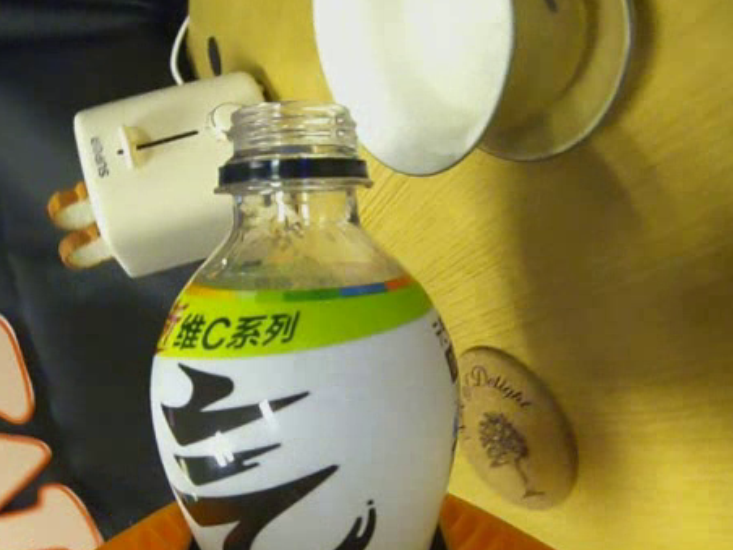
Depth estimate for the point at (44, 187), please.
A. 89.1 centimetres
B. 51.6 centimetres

B.

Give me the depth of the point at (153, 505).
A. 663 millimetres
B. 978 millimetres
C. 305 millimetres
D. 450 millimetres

D.

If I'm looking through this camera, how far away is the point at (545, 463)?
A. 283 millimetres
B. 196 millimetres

B.

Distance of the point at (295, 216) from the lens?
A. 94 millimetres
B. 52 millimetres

A.

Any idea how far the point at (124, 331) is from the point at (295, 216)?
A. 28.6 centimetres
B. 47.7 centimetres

B.

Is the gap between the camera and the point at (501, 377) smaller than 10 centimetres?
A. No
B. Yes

A.

